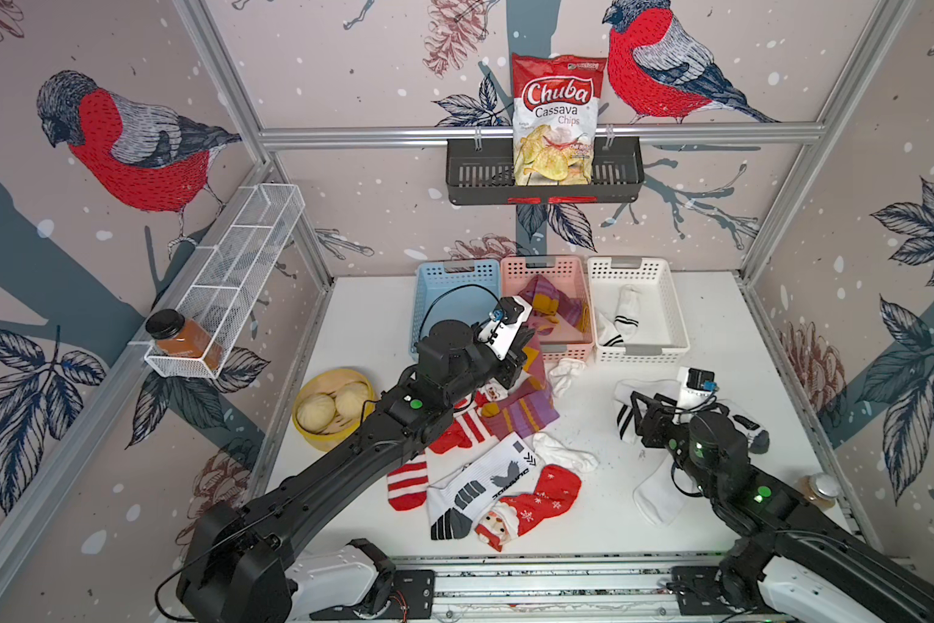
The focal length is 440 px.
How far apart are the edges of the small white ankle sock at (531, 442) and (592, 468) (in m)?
0.127
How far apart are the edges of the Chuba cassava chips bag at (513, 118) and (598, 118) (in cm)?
16.7
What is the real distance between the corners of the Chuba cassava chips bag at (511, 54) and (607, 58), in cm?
18.7
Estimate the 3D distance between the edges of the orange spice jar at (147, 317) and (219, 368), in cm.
11.4
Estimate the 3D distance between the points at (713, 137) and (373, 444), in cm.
90.9
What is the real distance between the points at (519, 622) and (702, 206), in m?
1.007
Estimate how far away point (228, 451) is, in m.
0.867
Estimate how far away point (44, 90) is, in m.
0.546
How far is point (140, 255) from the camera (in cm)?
69.2
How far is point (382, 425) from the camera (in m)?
0.539
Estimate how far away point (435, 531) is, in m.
0.801
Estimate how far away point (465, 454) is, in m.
0.909
